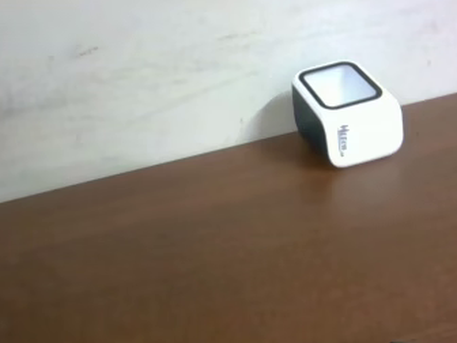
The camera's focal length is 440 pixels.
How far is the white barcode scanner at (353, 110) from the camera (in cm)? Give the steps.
Actual size ≈ 11.6 cm
Endpoints: (298, 125), (396, 100)
Size in the image = √((396 - 298)² + (125 - 100)²) = 101 px
Distance from the camera = focal length × actual size / size in the image = 440 × 11.6 / 101 = 50.5 cm
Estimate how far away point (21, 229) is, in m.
0.56
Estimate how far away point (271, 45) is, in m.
0.57
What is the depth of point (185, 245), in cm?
44.7
